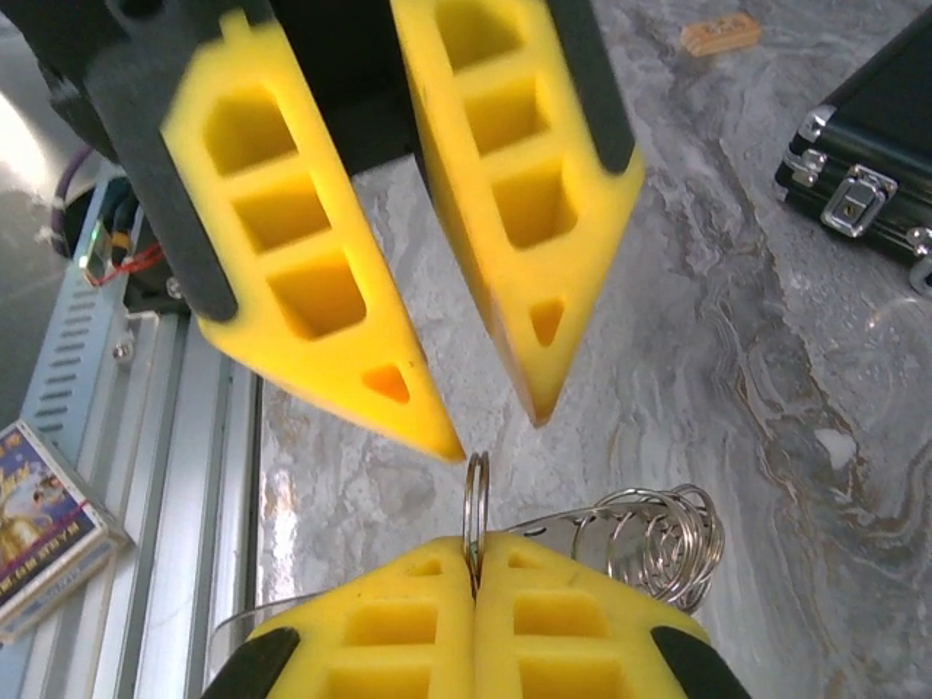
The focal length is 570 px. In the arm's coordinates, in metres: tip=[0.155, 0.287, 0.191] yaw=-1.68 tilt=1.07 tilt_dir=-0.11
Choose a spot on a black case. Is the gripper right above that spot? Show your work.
Black case: pixel (874, 146)
Going straight down, the gripper lands at: (480, 683)
Gap right in the picture ≈ 0.227 m
Gap up in the picture ≈ 0.247 m
Picture right, in the arm's axes = (cos(yaw), sin(yaw)) = (cos(-1.68), sin(-1.68)) = (-0.109, -0.994)
Picture up, in the arm's axes = (-sin(yaw), cos(yaw)) = (0.994, -0.109)
Move = gap right × picture right + gap up × picture up = 0.227 × (-0.109, -0.994) + 0.247 × (0.994, -0.109) = (0.221, -0.253) m
Goal = tip + move = (0.155, 0.287) + (0.221, -0.253) = (0.376, 0.034) m
Length of the move = √(0.221² + (-0.253)²) = 0.336 m
Lined up (within 0.02 m)? 0.336 ≥ 0.02, so no
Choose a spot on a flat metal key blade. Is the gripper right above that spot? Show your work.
Flat metal key blade: pixel (562, 527)
Going straight down, the gripper lands at: (480, 683)
Gap right in the picture ≈ 0.039 m
Gap up in the picture ≈ 0.059 m
Picture right, in the arm's axes = (cos(yaw), sin(yaw)) = (cos(-1.68), sin(-1.68)) = (-0.109, -0.994)
Picture up, in the arm's axes = (-sin(yaw), cos(yaw)) = (0.994, -0.109)
Move = gap right × picture right + gap up × picture up = 0.039 × (-0.109, -0.994) + 0.059 × (0.994, -0.109) = (0.054, -0.045) m
Goal = tip + move = (0.155, 0.287) + (0.054, -0.045) = (0.209, 0.242) m
Length of the move = √(0.054² + (-0.045)²) = 0.070 m
Lined up (within 0.02 m)? 0.070 ≥ 0.02, so no
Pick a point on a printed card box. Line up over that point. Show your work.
Printed card box: pixel (42, 526)
Going straight down, the gripper lands at: (480, 683)
Gap right in the picture ≈ -0.198 m
Gap up in the picture ≈ 0.063 m
Picture right, in the arm's axes = (cos(yaw), sin(yaw)) = (cos(-1.68), sin(-1.68)) = (-0.109, -0.994)
Picture up, in the arm's axes = (-sin(yaw), cos(yaw)) = (0.994, -0.109)
Move = gap right × picture right + gap up × picture up = -0.198 × (-0.109, -0.994) + 0.063 × (0.994, -0.109) = (0.084, 0.190) m
Goal = tip + move = (0.155, 0.287) + (0.084, 0.190) = (0.239, 0.477) m
Length of the move = √(0.084² + 0.190²) = 0.208 m
Lined up before the move (within 0.02 m)? 0.208 ≥ 0.02, so no
